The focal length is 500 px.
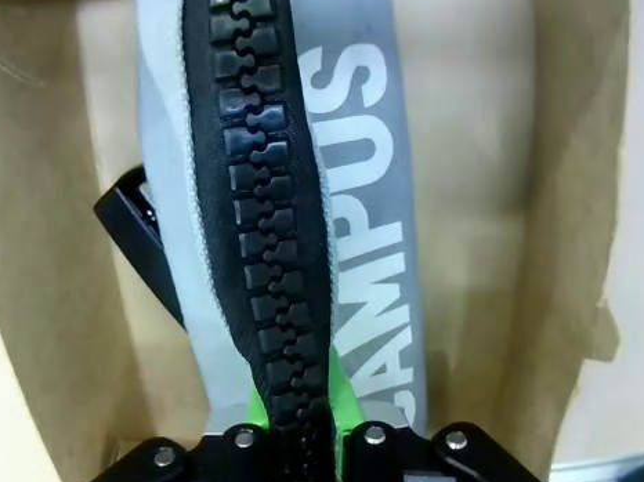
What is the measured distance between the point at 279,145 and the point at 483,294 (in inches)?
5.72

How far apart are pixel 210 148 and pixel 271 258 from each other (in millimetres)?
26

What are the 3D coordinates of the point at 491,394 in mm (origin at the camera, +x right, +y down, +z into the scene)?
(85, 75, 233)

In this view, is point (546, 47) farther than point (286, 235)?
Yes

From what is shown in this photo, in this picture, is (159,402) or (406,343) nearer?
(406,343)

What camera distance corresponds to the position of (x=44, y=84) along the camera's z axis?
0.157 meters

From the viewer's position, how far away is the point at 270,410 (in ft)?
0.368

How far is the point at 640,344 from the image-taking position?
0.731 feet

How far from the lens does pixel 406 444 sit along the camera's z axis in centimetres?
10.9

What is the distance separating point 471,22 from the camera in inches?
6.68

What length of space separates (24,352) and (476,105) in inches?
7.36

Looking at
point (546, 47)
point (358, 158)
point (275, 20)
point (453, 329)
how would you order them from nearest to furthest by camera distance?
point (275, 20)
point (358, 158)
point (546, 47)
point (453, 329)

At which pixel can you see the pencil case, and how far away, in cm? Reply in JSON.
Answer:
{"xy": [366, 160], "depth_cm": 13.0}

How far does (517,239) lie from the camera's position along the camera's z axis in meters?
0.202

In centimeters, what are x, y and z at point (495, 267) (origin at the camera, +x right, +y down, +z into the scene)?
(7.5, 1.1, 20.7)

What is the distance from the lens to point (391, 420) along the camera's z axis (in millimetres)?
118

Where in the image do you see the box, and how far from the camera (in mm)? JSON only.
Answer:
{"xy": [469, 105], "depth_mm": 182}

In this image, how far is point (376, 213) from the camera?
0.444 feet

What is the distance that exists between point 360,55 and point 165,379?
0.187 meters
